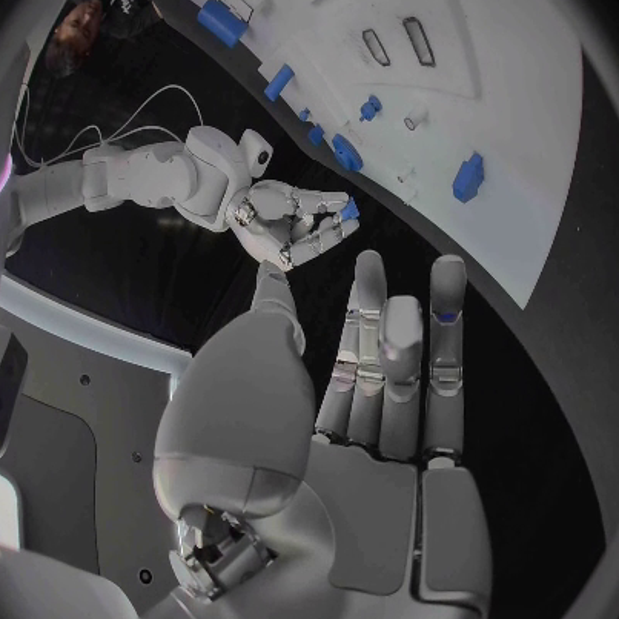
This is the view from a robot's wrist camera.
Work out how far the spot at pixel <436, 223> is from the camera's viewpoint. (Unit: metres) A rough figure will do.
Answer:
0.2
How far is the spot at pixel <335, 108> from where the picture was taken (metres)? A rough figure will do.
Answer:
0.2
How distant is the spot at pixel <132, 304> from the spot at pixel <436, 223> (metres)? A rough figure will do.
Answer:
2.0
